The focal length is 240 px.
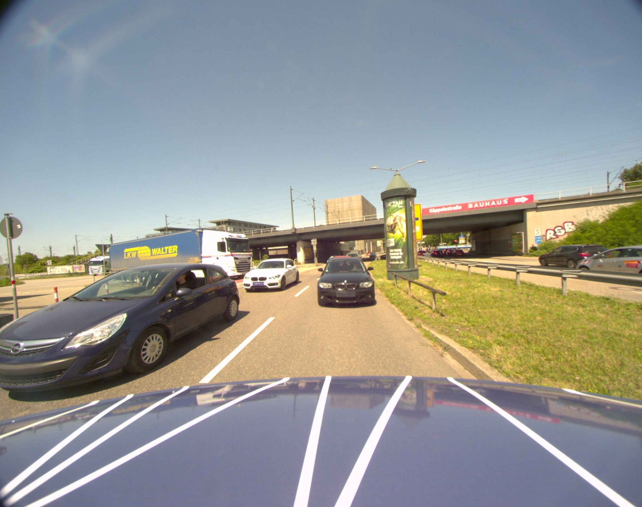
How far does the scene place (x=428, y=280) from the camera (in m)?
11.5

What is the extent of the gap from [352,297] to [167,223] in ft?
247

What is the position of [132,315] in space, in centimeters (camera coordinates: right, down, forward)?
(-259, 86, 336)

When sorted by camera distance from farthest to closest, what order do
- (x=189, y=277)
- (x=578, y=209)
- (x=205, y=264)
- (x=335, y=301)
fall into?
(x=578, y=209) → (x=205, y=264) → (x=335, y=301) → (x=189, y=277)

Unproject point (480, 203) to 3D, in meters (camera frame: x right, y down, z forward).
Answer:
(21.68, -6.77, 31.47)

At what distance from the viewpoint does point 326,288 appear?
690 cm

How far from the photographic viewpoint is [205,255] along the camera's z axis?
1862 centimetres

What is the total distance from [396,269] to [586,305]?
622 centimetres

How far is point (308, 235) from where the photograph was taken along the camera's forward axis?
157ft

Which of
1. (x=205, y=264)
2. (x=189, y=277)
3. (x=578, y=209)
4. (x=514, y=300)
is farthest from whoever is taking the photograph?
(x=578, y=209)

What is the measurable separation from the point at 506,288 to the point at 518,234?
1230 inches

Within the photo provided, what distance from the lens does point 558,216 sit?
91.1ft

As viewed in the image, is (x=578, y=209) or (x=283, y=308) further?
(x=578, y=209)

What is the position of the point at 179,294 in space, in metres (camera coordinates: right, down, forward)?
(-2.75, 0.79, 4.73)

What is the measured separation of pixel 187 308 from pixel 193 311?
7.0 inches

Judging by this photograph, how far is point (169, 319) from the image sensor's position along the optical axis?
3766 millimetres

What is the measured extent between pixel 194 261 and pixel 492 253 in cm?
4618

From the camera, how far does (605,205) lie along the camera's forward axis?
84.5 feet

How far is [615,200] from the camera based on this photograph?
25.4 m

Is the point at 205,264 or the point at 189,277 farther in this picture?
the point at 205,264

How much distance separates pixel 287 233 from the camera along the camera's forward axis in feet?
156

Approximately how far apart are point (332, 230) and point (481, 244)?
107 ft

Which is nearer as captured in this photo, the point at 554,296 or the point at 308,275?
the point at 554,296
